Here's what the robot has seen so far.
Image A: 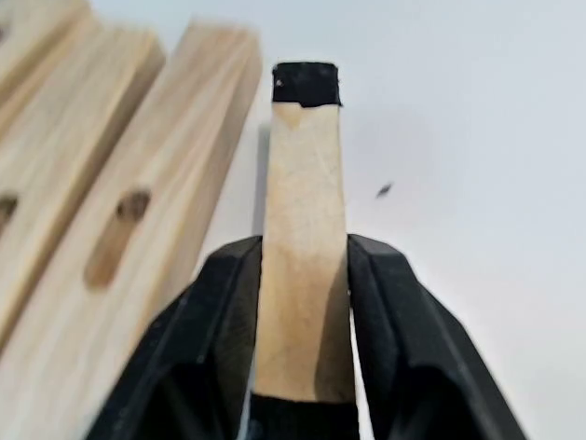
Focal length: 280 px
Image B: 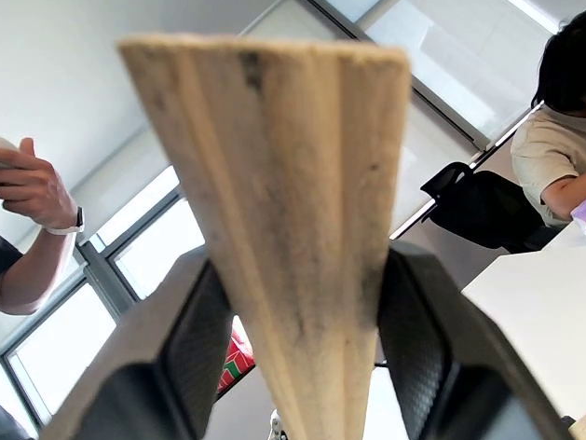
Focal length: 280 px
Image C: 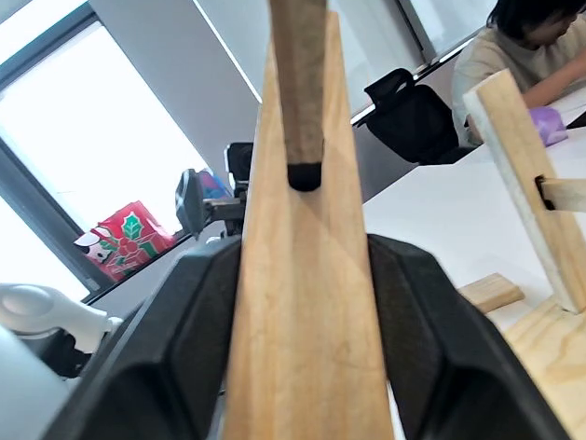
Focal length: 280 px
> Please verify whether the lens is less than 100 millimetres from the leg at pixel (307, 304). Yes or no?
Yes
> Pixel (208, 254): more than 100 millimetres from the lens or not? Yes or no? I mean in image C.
No
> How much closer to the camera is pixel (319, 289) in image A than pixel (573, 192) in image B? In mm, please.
654 millimetres
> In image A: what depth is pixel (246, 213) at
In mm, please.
126 millimetres
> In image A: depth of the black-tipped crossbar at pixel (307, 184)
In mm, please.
104 millimetres
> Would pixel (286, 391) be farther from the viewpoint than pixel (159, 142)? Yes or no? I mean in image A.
No
